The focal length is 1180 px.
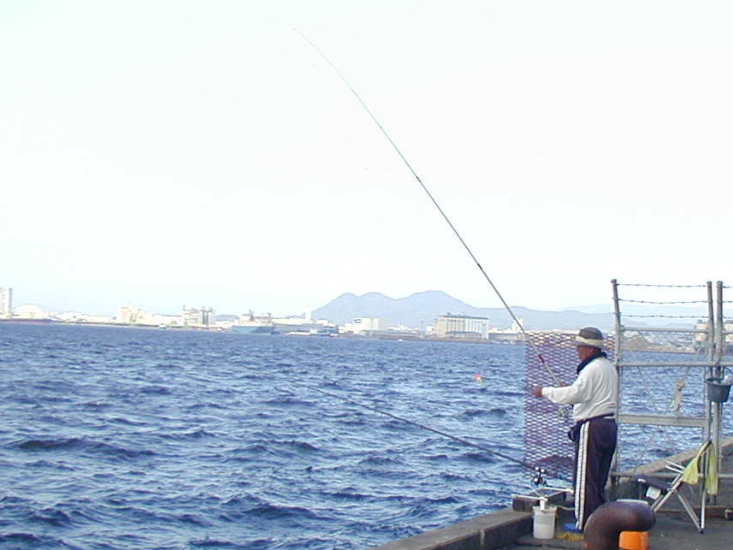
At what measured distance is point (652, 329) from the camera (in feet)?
38.9

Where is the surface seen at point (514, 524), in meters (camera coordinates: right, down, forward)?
(1.29, 2.17, 10.17)

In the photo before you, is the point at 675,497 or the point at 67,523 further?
the point at 67,523

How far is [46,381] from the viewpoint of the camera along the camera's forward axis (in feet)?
168

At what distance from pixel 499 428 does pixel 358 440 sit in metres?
6.10

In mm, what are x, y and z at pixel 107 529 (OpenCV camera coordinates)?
(-3619, 3579, 16754)

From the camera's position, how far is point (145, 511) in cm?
1827

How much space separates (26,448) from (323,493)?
867 centimetres

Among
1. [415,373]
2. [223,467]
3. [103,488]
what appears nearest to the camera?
[103,488]

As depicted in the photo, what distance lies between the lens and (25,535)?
52.6 ft

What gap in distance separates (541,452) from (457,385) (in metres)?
51.0

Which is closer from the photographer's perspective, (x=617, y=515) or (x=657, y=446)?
(x=617, y=515)

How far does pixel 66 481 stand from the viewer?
69.9ft

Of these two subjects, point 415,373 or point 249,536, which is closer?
point 249,536

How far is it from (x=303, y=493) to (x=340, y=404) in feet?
81.6

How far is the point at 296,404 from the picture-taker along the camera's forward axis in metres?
44.6

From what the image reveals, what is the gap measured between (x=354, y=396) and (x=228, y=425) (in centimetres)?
1514

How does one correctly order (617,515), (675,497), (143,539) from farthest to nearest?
(143,539), (675,497), (617,515)

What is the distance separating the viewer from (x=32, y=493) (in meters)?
19.8

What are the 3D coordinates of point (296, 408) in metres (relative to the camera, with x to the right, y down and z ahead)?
(-2.48, 4.77, 42.32)

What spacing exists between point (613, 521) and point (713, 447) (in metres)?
2.45

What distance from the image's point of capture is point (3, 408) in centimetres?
3722

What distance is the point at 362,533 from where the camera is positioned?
1678cm
